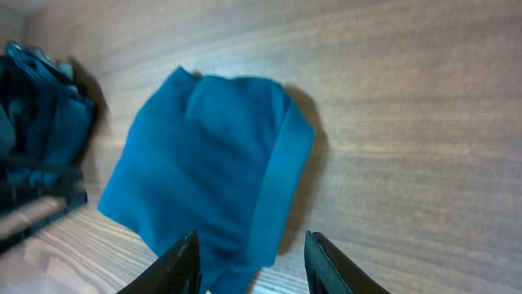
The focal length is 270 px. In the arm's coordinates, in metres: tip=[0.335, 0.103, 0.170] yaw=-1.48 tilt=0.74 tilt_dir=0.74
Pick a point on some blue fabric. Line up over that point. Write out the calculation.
Blue fabric: pixel (209, 168)
Where the gripper would land: (351, 205)
Gap right in the image ≈ -0.140 m
Gap up in the image ≈ 0.037 m
Image right, in the arm's axes = (cos(yaw), sin(yaw)) = (cos(-1.48), sin(-1.48)) = (0.091, -0.996)
Image up, in the arm's axes = (-sin(yaw), cos(yaw)) = (0.996, 0.091)
Move = gap right * image right + gap up * image up = -0.140 * (0.091, -0.996) + 0.037 * (0.996, 0.091) = (0.024, 0.143) m
New position = tip + move = (0.335, 0.103) + (0.024, 0.143) = (0.359, 0.246) m
Distance to move = sqrt(0.024^2 + 0.143^2) = 0.145 m
Lined up already (within 0.02 m)? 0.145 >= 0.02, so no
